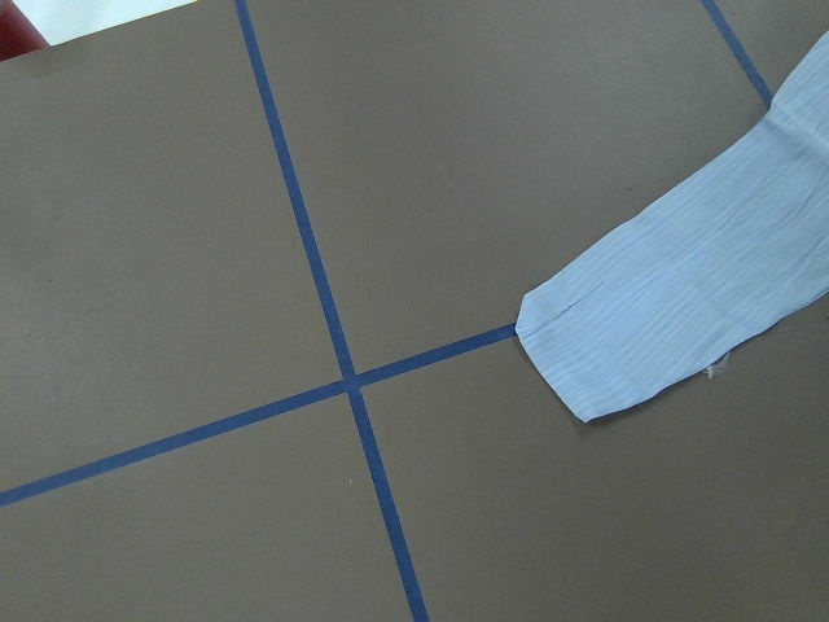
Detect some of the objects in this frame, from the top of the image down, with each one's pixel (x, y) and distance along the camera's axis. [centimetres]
red object: [18, 36], 60.3 cm
light blue cloth: [740, 246], 46.3 cm

